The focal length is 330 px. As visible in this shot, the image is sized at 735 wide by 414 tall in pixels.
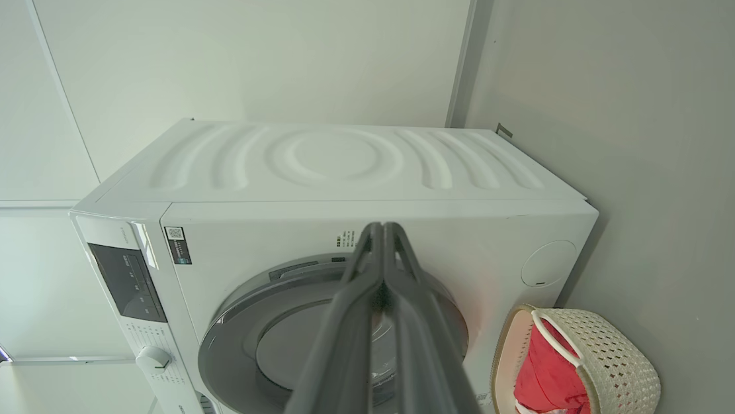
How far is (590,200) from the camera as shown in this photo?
1.902 feet

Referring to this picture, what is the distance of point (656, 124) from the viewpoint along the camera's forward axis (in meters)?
0.468

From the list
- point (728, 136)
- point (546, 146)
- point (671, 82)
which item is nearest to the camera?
point (728, 136)

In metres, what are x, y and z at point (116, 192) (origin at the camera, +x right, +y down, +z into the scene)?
(-0.392, -0.023, 0.505)

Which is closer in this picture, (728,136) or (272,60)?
(728,136)

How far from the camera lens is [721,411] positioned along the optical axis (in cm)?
33.4

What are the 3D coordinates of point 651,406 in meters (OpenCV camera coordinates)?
(0.399, 0.278, 0.412)

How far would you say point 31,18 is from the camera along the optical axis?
84.7 cm

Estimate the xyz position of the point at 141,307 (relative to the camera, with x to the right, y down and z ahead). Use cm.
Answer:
(-37.6, 16.6, 52.7)

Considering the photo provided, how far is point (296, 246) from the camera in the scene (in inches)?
19.01

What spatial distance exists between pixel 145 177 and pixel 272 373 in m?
0.425

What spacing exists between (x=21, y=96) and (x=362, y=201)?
113.8 centimetres

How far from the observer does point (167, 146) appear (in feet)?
2.228

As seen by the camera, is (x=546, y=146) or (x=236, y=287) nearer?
(x=236, y=287)

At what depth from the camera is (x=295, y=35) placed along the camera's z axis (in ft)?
2.955

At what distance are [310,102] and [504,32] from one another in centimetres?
58.7

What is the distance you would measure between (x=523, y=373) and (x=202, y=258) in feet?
1.875

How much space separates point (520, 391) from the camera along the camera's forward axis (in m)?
0.551

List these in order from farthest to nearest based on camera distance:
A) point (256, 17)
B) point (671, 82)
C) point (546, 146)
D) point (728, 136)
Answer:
point (256, 17) > point (546, 146) > point (671, 82) > point (728, 136)

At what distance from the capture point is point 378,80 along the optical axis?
970 millimetres

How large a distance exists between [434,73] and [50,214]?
4.411 ft

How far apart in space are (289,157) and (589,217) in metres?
0.553

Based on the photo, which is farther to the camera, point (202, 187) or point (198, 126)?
point (198, 126)
